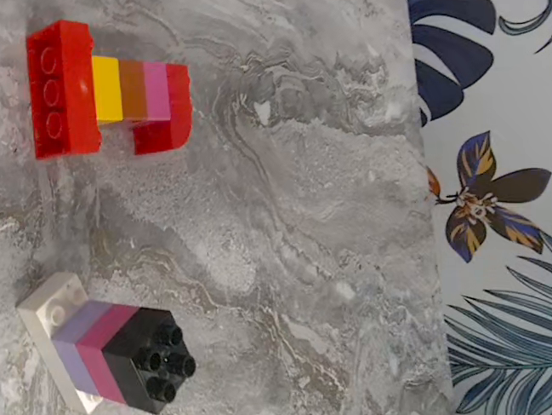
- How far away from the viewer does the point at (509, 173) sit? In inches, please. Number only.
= 30.2
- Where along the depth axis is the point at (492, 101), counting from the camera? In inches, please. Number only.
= 30.1
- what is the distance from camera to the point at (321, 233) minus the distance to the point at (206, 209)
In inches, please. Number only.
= 5.1
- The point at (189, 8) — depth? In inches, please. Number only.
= 15.9
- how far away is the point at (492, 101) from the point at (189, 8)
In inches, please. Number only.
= 17.9
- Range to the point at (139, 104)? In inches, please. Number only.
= 12.4
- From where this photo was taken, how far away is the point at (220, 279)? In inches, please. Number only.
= 16.5
